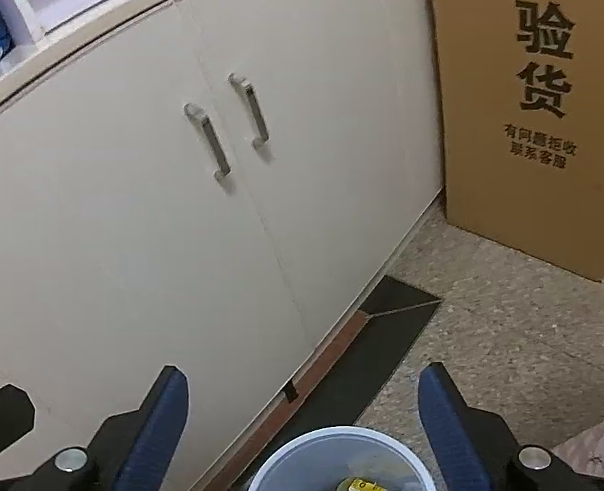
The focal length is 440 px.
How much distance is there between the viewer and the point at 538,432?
0.680 meters

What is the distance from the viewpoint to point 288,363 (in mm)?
787

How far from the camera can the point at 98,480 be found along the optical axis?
0.068 metres

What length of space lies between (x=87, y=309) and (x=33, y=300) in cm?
6.7

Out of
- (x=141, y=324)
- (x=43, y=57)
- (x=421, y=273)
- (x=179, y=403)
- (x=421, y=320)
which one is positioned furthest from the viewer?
(x=421, y=273)

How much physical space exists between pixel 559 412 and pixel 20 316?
861 millimetres

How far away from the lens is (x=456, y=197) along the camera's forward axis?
100.2 cm

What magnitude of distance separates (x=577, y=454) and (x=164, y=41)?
21.14 inches

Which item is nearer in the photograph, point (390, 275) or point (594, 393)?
point (594, 393)

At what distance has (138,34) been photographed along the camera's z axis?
37.3cm

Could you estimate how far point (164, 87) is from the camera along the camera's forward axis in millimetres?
419

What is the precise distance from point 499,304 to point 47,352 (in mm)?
847

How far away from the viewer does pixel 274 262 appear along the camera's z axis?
0.658 metres

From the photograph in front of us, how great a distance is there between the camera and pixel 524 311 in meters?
0.860

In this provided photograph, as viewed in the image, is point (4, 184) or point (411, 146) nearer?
point (4, 184)

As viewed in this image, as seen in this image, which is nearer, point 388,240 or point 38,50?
point 38,50

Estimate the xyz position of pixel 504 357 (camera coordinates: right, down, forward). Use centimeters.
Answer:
(40.4, 22.3, 80.4)

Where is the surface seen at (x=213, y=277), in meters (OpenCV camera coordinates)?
(-0.114, 0.041, 0.569)

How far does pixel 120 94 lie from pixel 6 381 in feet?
1.031

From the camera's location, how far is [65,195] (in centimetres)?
37.5

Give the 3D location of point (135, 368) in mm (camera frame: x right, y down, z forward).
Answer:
(-207, 151, 512)

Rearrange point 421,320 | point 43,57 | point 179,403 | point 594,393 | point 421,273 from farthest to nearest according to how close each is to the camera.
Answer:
point 421,273, point 421,320, point 594,393, point 43,57, point 179,403

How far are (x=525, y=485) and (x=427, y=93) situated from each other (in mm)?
882
